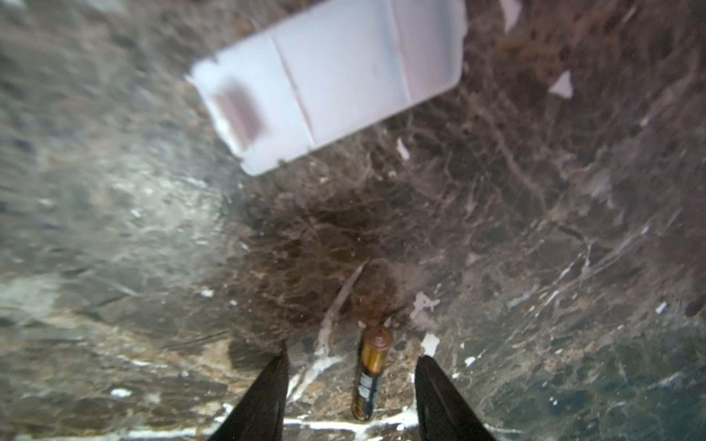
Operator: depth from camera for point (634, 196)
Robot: ~97 mm.
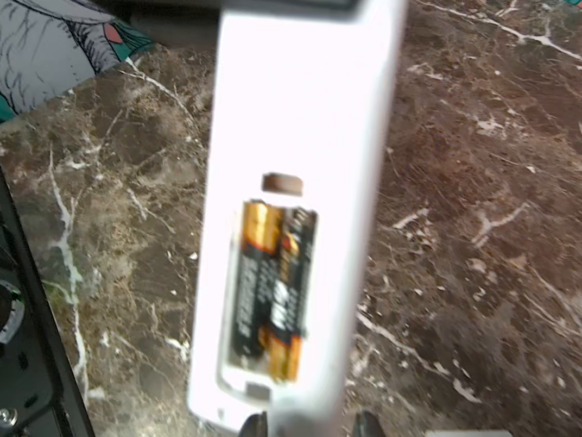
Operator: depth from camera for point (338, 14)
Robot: ~87 mm.
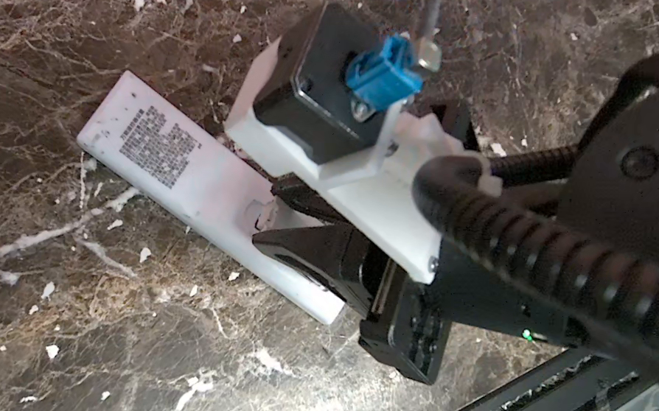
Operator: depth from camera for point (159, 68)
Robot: ~304 mm.
